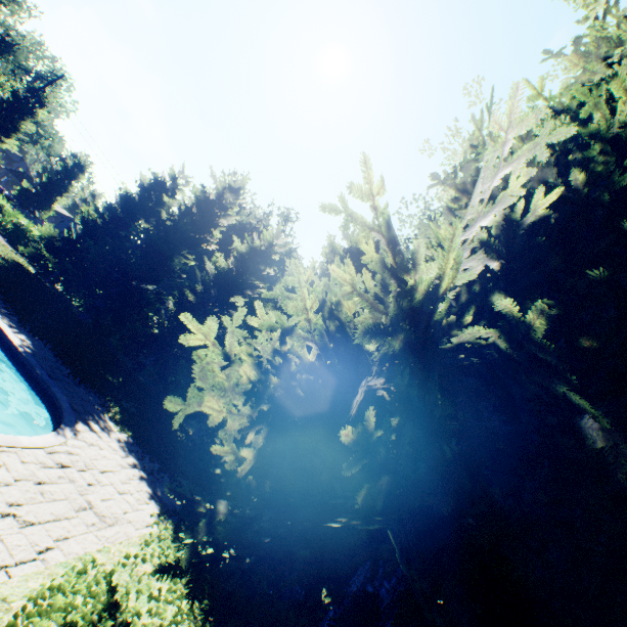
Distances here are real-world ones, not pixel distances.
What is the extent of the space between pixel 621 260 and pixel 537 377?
352cm

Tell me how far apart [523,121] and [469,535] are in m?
5.49

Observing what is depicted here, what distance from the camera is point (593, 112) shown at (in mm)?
6950

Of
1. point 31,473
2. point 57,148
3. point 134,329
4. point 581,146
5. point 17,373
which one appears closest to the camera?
point 31,473

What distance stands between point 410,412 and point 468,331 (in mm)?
1117

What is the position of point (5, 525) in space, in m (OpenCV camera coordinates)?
(-4.11, 2.83, 4.31)

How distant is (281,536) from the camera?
4.54 m

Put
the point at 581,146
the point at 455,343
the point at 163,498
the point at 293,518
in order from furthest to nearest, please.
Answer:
the point at 163,498 > the point at 581,146 > the point at 293,518 > the point at 455,343

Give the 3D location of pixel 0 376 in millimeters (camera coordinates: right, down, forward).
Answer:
(-8759, 1776, 9070)

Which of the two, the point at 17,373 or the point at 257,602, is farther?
the point at 17,373

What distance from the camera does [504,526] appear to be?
9.74 feet

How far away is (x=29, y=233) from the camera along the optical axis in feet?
83.1

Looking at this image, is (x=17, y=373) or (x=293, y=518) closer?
(x=293, y=518)

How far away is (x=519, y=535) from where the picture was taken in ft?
9.41

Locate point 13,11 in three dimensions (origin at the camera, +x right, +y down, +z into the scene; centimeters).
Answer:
(-4910, -4939, 5359)

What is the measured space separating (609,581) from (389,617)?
134 inches

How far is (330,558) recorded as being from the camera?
4.55 meters

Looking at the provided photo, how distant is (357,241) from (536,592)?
498 centimetres

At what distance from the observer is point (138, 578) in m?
5.33

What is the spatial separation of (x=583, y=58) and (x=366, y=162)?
29.1 feet

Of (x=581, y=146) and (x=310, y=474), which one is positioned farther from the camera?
(x=581, y=146)

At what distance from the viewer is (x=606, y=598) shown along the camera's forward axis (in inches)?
188

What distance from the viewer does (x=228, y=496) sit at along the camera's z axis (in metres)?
12.5
